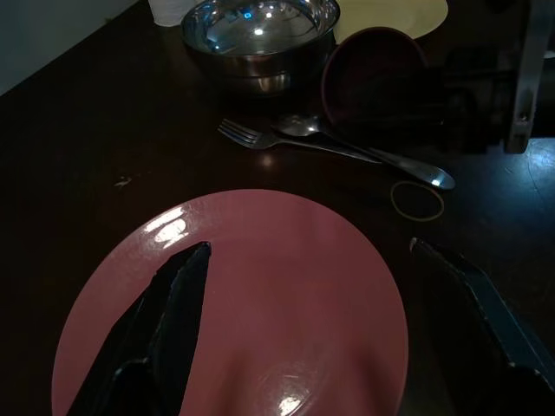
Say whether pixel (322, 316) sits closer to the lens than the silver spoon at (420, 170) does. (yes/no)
Yes.
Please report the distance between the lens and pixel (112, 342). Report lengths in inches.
2.7 inches.
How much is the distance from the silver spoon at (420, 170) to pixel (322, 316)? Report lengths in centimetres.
15.4 centimetres.
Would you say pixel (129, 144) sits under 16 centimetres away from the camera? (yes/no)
No.
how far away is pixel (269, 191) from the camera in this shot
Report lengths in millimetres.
275 millimetres.
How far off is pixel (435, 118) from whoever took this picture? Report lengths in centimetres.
21.3 centimetres.
